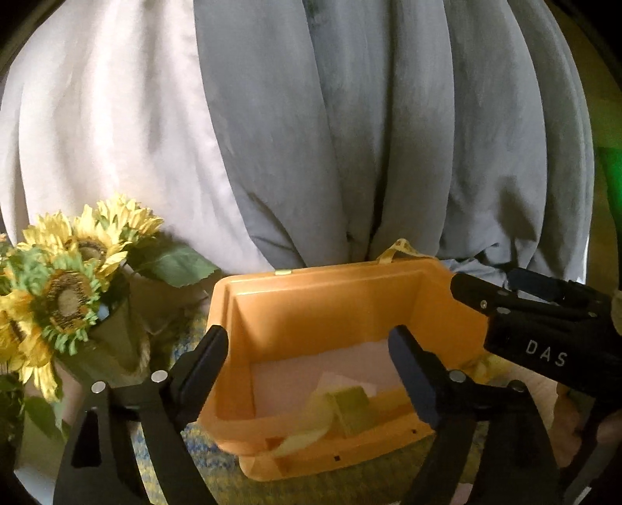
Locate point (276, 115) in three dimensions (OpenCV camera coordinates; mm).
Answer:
(-34, -163, 224)

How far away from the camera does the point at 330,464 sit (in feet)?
0.58

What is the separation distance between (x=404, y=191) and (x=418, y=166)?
0.04m

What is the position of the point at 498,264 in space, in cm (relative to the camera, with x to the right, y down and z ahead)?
(39.3, 0.0, 37.8)

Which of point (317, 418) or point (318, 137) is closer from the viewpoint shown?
point (317, 418)

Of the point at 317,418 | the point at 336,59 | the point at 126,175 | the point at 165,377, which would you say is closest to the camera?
the point at 165,377

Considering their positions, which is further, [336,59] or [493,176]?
[493,176]

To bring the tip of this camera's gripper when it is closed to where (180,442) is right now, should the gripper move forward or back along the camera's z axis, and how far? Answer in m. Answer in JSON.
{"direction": "back", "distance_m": 0.085}

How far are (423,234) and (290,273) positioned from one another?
211mm

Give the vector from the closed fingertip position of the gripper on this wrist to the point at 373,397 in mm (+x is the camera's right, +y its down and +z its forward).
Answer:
(42, 50, 1)

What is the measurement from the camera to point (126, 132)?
0.20m

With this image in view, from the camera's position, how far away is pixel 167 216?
27.0cm

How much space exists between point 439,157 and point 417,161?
35mm

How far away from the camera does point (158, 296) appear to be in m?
0.33

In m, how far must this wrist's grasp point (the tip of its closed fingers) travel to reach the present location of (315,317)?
0.17

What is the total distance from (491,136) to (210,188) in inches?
17.15

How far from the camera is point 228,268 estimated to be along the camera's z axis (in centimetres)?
36.0

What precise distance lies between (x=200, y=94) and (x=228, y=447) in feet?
1.32

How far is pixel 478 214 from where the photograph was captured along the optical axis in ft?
1.09

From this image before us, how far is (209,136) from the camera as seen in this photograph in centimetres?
29.4

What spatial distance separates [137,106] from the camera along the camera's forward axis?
18.7cm

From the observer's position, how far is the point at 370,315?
318mm

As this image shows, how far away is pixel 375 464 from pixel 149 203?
1.328 ft

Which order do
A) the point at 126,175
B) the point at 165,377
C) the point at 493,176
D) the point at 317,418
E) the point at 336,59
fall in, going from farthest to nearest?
the point at 493,176 > the point at 126,175 > the point at 336,59 > the point at 317,418 > the point at 165,377

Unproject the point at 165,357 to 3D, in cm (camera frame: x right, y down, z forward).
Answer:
(-20.9, 13.8, 28.7)

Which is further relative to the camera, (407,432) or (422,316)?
(422,316)

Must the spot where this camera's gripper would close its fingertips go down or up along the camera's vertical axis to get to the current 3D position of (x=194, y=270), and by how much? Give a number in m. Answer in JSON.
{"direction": "up", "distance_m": 0.027}
